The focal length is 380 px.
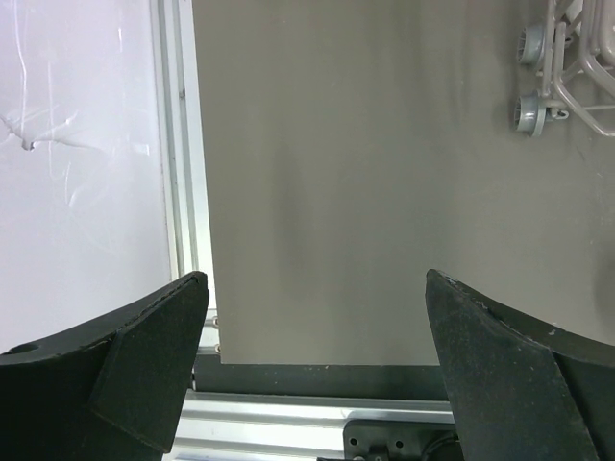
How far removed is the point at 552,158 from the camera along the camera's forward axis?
0.966 feet

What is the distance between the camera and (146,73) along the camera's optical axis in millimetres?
434

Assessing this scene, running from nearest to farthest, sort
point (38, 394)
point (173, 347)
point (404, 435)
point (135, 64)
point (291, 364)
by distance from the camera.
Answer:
1. point (38, 394)
2. point (173, 347)
3. point (404, 435)
4. point (291, 364)
5. point (135, 64)

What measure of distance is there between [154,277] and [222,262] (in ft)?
0.345

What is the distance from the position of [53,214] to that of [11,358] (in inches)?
11.99

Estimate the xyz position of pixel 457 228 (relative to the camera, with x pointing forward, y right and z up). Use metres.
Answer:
(0.315, 0.122, 0.003)

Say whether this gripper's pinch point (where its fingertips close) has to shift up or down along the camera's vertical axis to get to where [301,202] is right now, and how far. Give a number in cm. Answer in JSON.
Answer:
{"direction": "up", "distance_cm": 4.6}

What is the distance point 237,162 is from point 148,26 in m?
0.223

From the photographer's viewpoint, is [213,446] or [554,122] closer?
[554,122]

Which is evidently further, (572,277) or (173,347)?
(572,277)

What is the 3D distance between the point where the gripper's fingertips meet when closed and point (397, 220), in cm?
19.6

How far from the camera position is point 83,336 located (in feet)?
0.272

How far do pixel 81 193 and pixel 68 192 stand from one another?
0.012m

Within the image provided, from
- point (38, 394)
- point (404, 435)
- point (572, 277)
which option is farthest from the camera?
point (404, 435)

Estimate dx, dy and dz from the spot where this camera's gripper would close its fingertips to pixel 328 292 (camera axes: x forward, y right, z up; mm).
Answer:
(198, 13, -37)

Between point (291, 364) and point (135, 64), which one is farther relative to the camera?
point (135, 64)

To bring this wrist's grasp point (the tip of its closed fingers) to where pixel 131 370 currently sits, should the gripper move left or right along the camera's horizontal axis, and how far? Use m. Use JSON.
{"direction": "left", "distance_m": 0.044}

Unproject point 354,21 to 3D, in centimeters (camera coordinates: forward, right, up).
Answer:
(33.5, 3.7, 18.8)

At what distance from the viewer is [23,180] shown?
29.3cm

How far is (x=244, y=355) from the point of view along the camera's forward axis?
1.214 feet

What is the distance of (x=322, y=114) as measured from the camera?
345mm

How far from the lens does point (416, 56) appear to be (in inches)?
12.64

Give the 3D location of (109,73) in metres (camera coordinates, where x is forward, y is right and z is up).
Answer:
(0.384, -0.210, 0.163)

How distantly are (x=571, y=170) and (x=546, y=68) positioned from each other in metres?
0.083

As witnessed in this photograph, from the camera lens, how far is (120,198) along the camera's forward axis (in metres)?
0.387

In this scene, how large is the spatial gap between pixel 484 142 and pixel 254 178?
0.208 m

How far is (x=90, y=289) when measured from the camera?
34.5cm
